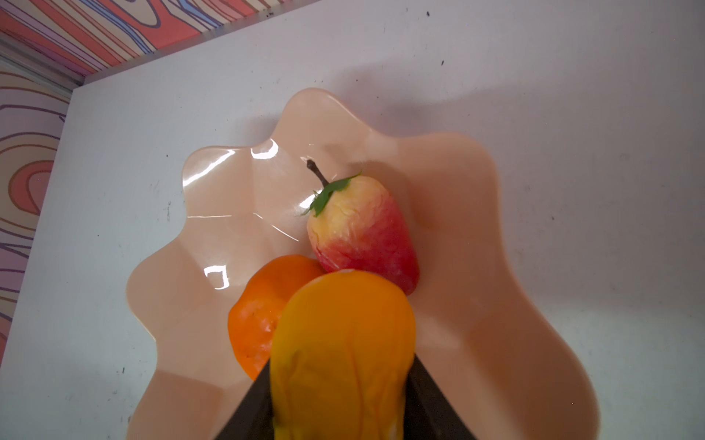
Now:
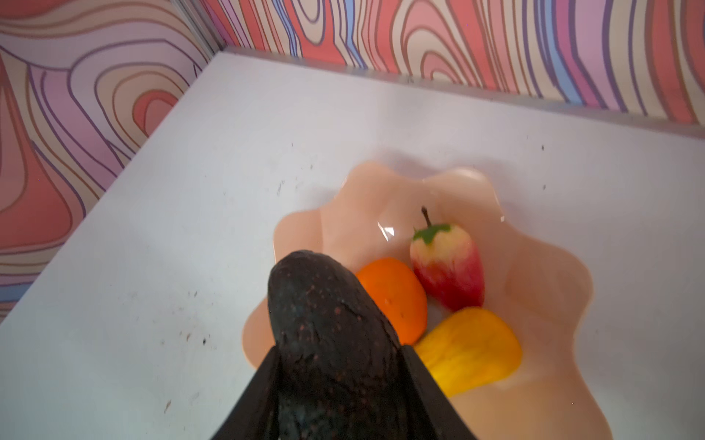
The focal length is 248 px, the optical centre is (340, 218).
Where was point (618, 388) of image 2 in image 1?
[596, 276]
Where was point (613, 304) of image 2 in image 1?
[562, 172]
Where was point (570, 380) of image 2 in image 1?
[509, 311]
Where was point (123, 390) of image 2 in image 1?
out of view
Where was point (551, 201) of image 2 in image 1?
[455, 77]
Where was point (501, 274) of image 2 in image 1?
[406, 201]
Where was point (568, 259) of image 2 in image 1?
[460, 144]
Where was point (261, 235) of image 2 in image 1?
hidden
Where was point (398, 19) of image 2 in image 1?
out of view
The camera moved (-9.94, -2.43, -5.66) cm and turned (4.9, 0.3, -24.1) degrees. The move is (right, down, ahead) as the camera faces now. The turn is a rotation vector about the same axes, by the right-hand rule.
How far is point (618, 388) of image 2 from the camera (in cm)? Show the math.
Match in image 1: (596, 276)
Lens distortion: small, but non-square pixels can throw off triangulation
Depth by eye ≈ 19.1 cm
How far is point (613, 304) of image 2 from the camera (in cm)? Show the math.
Match in image 1: (562, 172)
Lens distortion: small
With the camera's turn undone = (562, 172) rotated by (-4.9, -0.3, 24.1) degrees = (556, 287)
Disparity in x = 556 − 613 = -57 px
Pixels from centre = 556 − 340 = 216 px
Depth = (focal length × move right − pixels from centre × move ahead) / disparity = (248 × (-9.94) − 216 × (-5.66)) / (-57) = (-2465.12 − (-1222.56)) / (-57) = -1242.56 / (-57) = 21.8 cm
